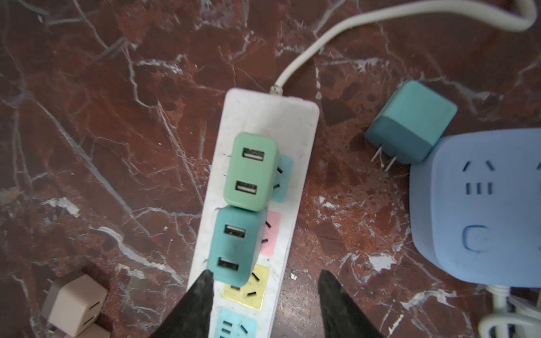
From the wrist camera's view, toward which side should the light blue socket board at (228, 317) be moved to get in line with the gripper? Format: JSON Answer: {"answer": "right"}
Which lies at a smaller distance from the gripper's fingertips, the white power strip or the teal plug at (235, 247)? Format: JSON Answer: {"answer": "teal plug"}
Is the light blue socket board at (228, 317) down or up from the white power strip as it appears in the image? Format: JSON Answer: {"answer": "down"}
